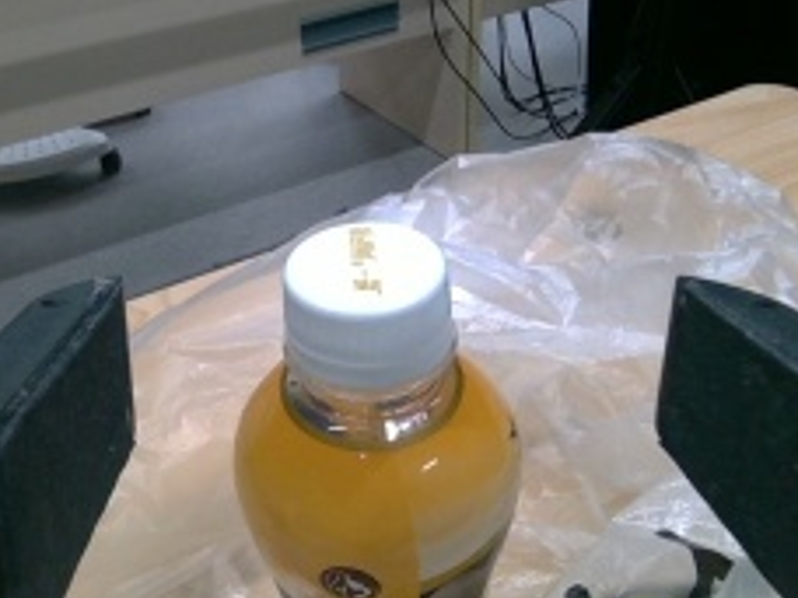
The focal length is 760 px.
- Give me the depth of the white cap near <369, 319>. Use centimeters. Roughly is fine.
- 13 cm
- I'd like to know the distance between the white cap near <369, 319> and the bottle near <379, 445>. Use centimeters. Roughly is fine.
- 3 cm
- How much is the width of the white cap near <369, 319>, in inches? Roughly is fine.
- 1 in
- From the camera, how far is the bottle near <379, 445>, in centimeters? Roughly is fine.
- 14 cm
